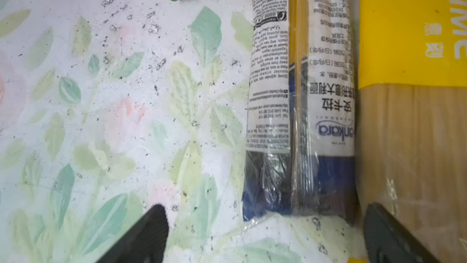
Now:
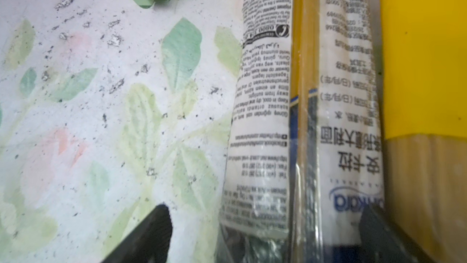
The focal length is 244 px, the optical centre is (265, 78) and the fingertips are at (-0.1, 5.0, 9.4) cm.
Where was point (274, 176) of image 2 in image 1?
[279, 116]
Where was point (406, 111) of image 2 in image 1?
[370, 69]
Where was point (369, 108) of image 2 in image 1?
[345, 68]
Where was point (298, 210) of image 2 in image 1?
[296, 136]
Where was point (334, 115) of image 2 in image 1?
[319, 74]
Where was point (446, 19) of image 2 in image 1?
out of view
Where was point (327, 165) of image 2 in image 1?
[314, 107]
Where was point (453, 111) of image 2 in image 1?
[400, 67]
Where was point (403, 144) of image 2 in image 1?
[368, 91]
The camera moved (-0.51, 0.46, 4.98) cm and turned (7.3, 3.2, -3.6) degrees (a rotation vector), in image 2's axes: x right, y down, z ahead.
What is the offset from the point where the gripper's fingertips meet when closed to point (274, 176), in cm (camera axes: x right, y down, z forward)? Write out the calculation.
Match in image 1: (279, 116)
Lens distortion: small, but non-square pixels can throw off triangulation
Depth by eye ≈ 10.2 cm
Right of the camera ≈ 0.4 cm
Down from the camera ≈ 3.8 cm
From the fingertips = (right, down, depth) - fingertips = (0.4, 3.8, 10.2) - (-0.1, 5.0, 9.4) = (0.5, -1.2, 0.8) cm
Is that point where the fingertips would close? maybe
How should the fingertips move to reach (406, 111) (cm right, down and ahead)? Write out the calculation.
Match in image 1: (370, 69)
Lens distortion: small
Corrected for the turn = (370, 69) rotated by (-7.3, -3.2, 3.6) degrees = (354, 106)
Parallax in x = 354 - 406 = -52 px
Pixels from centre = 354 - 265 = 89 px
Depth = (focal length · move right - pixels from centre · move ahead) / parallax = (244 · (-0.51) - 89 · 4.98) / (-52) = (-124.44 - 443.22) / (-52) = -567.66 / (-52) = 10.9 cm
Right of the camera = (x - centre x) · depth / focal length = (406 - 265) · 10.9 / 244 = 6.3 cm
Down from the camera = (y - centre y) · depth / focal length = (111 - 78) · 10.9 / 244 = 1.5 cm
From the fingertips = (right, down, depth) - fingertips = (6.3, 1.5, 10.9) - (-0.1, 5.0, 9.4) = (6.4, -3.5, 1.5) cm
Is that point where the fingertips would close? no
